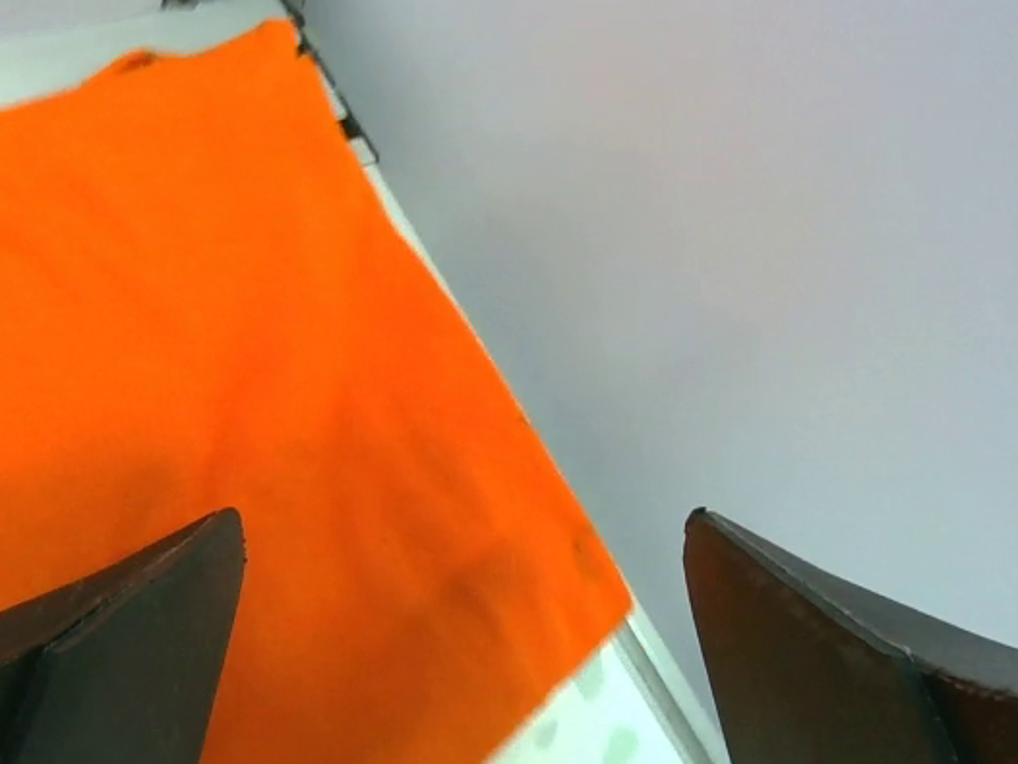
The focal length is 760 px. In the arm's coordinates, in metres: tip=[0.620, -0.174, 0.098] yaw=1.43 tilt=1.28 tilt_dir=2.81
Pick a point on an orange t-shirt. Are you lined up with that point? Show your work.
Orange t-shirt: at (136, 308)
Spot straight below the gripper: (328, 581)
Offset right in the picture ≈ -0.059 m
Offset up in the picture ≈ 0.064 m
Picture right, in the arm's axes = (cos(yaw), sin(yaw)) = (cos(1.43), sin(1.43)) = (0.140, 0.990)
Picture up, in the arm's axes = (-sin(yaw), cos(yaw)) = (-0.990, 0.140)
Move = offset right * picture right + offset up * picture up = -0.059 * (0.140, 0.990) + 0.064 * (-0.990, 0.140) = (-0.072, -0.049) m
New position = tip + move = (0.620, -0.174) + (-0.072, -0.049) = (0.548, -0.223) m
Length of the move = sqrt((-0.072)^2 + (-0.049)^2) = 0.087 m
Lined up (within 0.02 m)? 0.087 >= 0.02, so no
